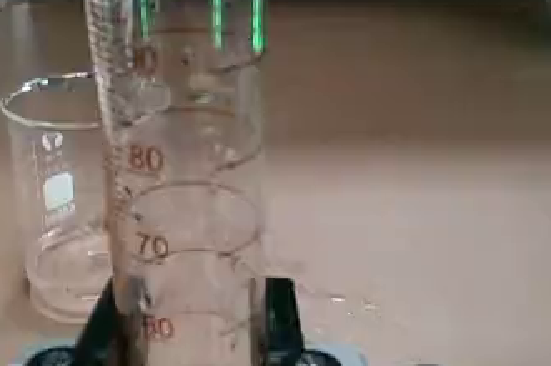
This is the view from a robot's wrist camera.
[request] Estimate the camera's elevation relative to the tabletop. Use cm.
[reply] 23.9
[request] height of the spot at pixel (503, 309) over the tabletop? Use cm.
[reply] 0.0
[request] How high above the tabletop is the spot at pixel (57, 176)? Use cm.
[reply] 8.4
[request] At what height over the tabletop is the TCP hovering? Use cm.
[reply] 13.9
